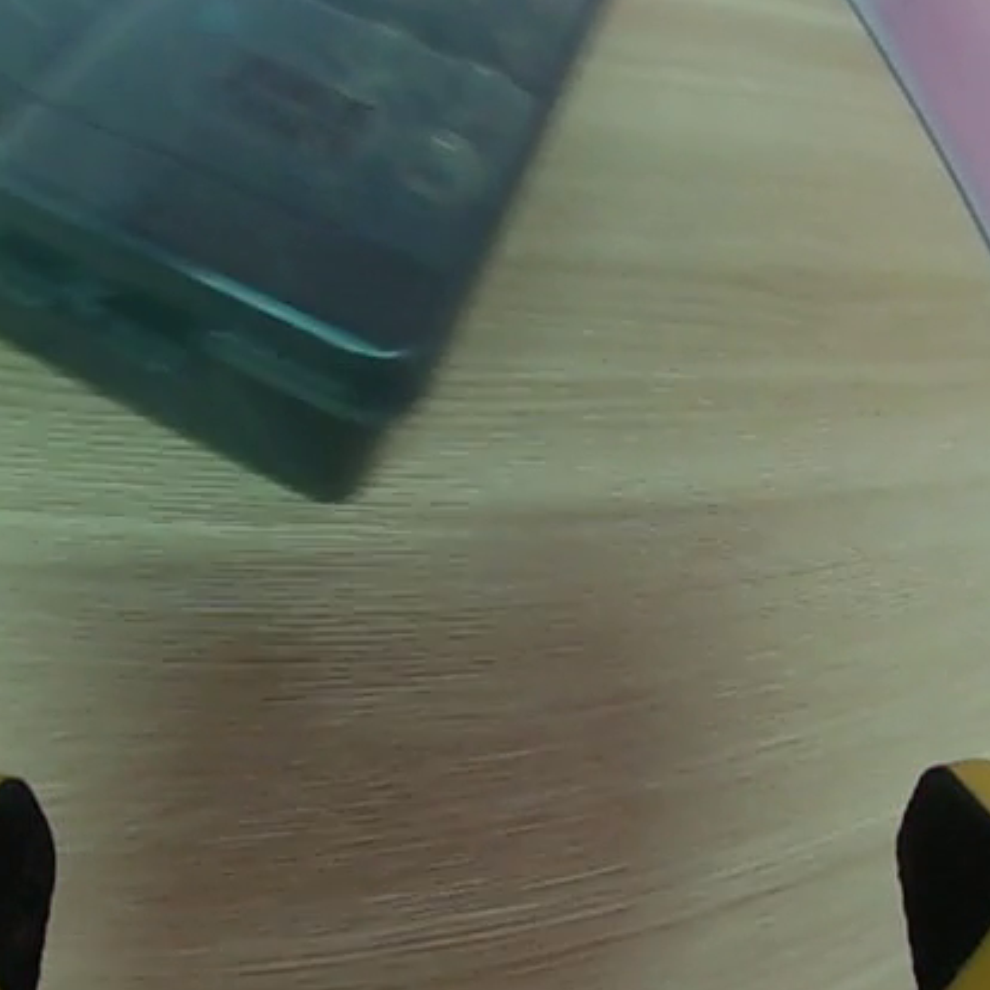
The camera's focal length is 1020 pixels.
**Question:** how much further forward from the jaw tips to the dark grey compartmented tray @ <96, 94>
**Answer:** About 9 centimetres along the axis.

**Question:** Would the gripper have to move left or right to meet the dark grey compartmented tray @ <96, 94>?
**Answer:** I'm going with left.

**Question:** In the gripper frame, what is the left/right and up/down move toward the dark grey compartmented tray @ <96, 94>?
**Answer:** Move the gripper 6 centimetres to the left and 5 centimetres up.

